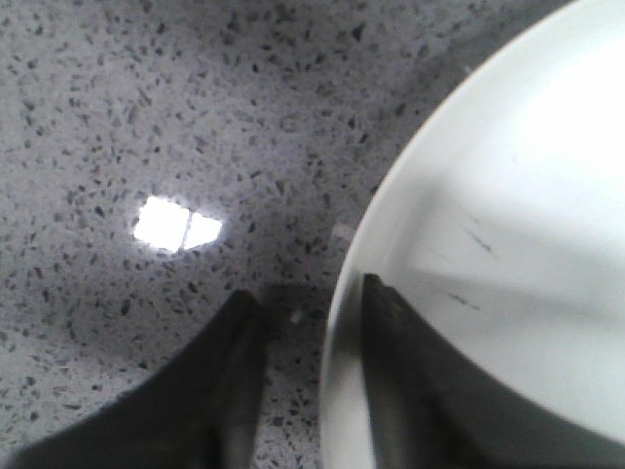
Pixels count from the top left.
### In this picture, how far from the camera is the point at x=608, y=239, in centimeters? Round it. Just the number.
12

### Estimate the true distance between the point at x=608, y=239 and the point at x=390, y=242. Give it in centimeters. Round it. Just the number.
5

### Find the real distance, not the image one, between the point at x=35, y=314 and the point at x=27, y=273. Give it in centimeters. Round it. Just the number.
1

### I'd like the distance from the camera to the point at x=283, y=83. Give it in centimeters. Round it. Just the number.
12

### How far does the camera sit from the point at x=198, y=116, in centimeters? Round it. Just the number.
12

